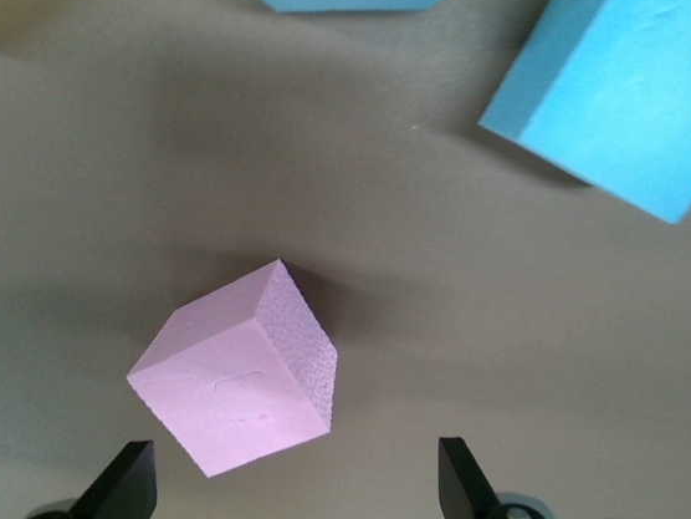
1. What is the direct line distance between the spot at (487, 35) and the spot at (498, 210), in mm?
About 72 millimetres.
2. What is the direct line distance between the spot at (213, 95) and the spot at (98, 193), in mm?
About 72 millimetres.
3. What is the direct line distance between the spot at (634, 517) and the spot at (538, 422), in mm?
About 93 millimetres.
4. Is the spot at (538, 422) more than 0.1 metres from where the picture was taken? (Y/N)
Y.
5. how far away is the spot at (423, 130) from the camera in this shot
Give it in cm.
About 20.4 centimetres.
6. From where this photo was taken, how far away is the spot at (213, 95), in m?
About 0.202 metres.
